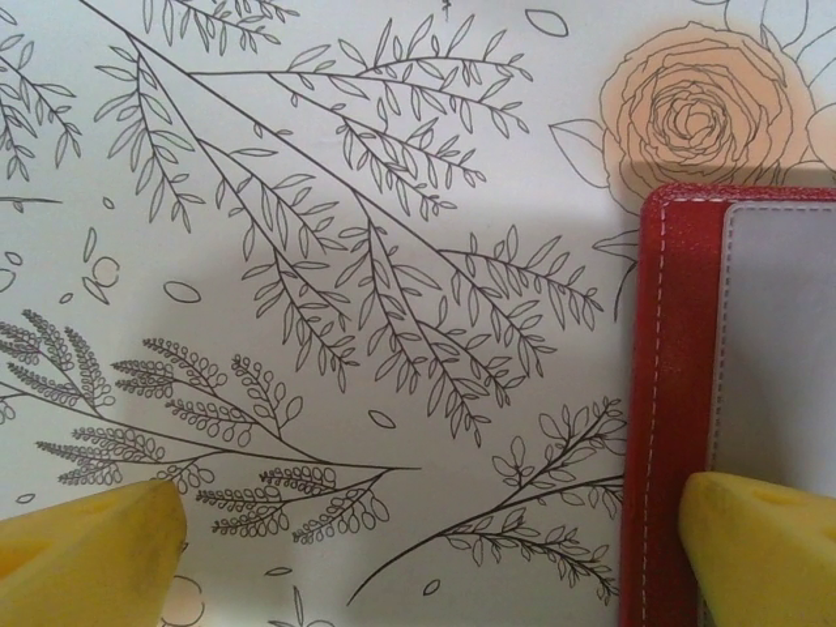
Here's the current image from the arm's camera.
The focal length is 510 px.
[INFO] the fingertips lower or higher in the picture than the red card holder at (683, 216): lower
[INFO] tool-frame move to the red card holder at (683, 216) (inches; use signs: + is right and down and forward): 2, -2, 1
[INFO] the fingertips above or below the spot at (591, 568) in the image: above
